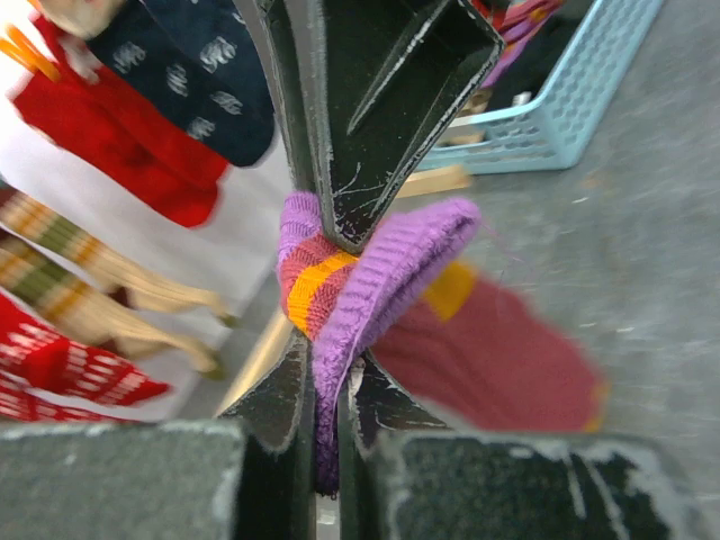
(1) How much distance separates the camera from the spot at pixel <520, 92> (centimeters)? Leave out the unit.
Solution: 50.3
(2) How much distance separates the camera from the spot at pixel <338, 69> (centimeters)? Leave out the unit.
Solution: 14.2
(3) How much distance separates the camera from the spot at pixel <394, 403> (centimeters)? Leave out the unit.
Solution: 8.6
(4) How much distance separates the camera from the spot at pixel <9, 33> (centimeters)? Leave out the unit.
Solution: 44.3
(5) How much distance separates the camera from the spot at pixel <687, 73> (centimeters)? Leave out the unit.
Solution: 42.1
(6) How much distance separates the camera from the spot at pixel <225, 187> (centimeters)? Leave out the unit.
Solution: 70.2
